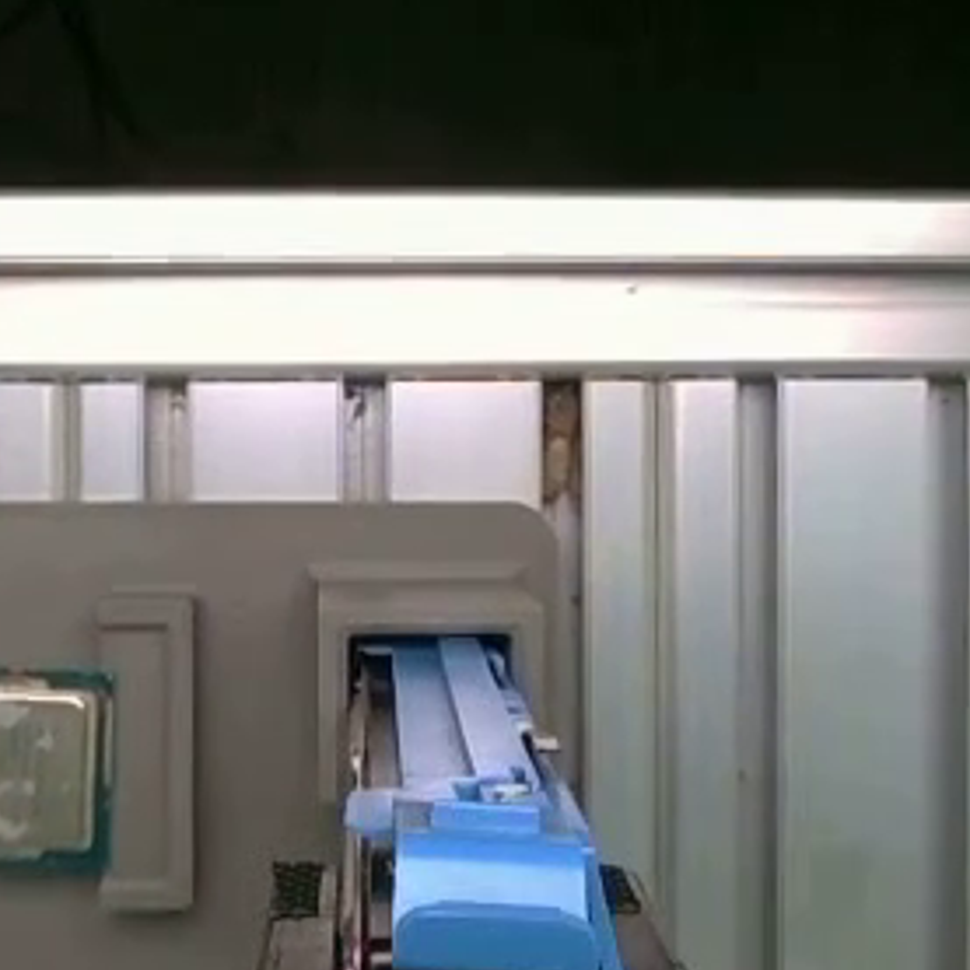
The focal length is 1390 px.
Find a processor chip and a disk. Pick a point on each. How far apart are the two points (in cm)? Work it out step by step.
Processor chip: pixel (12, 772), depth: about 25.6 cm
Disk: pixel (470, 915), depth: about 11.9 cm
Offset across the image: about 8.1 cm
Depth offset = 25.6 - 11.9 = 13.7 cm
Total distance = sqrt(offset across the image^2 + depth offset^2) = sqrt(8.1^2 + 13.7^2) = 15.9 cm
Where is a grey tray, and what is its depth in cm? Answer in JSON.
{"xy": [222, 586], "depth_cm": 26.9}
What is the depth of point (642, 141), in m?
1.119
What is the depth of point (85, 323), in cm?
27.8
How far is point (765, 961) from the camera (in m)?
0.283
